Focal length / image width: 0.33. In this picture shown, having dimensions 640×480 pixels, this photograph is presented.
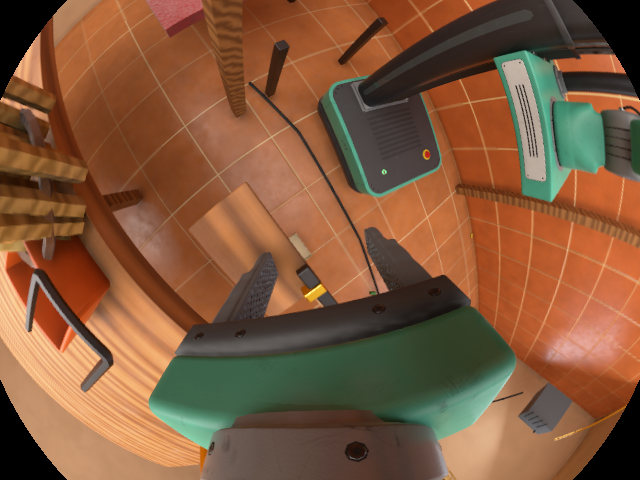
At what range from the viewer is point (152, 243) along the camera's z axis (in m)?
0.824

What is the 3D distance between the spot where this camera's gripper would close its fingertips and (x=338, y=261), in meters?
0.992

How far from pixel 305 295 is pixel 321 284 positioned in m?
0.019

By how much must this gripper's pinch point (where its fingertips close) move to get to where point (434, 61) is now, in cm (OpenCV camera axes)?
(26.7, -42.6, 12.5)

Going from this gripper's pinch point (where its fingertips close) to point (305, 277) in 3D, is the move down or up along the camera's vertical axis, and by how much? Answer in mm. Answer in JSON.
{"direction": "down", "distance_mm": 24}

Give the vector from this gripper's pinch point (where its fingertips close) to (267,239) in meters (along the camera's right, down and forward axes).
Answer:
(-0.048, -0.012, 0.005)

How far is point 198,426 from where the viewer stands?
0.034m

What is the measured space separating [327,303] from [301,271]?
48 millimetres

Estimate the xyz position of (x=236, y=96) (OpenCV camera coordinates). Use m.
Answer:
(-0.290, -0.498, 0.571)

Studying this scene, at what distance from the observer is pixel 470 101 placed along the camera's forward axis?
79.7cm

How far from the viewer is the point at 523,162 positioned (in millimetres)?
256

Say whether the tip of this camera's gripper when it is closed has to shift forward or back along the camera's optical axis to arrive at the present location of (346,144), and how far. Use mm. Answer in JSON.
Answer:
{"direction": "forward", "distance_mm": 589}

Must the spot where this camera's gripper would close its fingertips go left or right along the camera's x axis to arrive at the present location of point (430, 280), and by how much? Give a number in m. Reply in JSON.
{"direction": "right", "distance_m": 0.042}

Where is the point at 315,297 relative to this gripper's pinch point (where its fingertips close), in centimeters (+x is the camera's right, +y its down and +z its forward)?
(-0.4, 4.5, 1.6)

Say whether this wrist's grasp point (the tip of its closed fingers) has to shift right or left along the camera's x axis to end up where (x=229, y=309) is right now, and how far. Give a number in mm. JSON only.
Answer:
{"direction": "left", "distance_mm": 50}

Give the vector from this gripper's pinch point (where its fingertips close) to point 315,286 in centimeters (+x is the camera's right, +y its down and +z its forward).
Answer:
(-0.4, 3.4, 1.5)

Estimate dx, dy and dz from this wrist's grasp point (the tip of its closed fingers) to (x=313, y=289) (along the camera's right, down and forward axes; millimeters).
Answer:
(-6, 37, 14)

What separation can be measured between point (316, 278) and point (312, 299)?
22 mm

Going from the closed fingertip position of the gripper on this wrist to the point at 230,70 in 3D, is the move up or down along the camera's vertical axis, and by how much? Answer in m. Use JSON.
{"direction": "up", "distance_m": 0.449}

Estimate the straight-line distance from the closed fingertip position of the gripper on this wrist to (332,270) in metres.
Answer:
1.000
